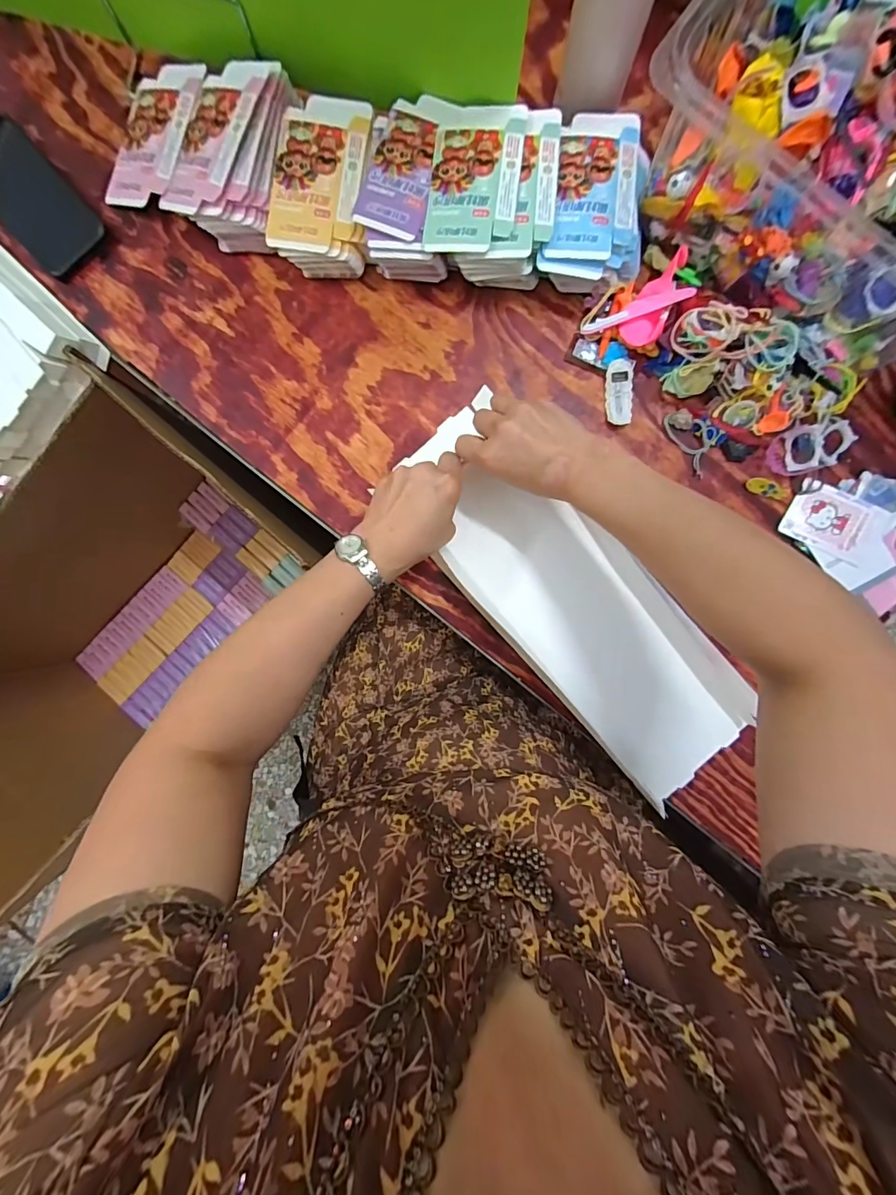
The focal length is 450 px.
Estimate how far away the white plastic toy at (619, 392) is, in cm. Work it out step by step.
Edges: (620, 358), (617, 427)
True span ≈ 7.3 cm
Apparent span = sqrt((620 - 617)^2 + (427 - 358)^2) = 69 px
Distance = focal length * true span / apparent span = 450 * 7.3 / 69 = 47.6 cm
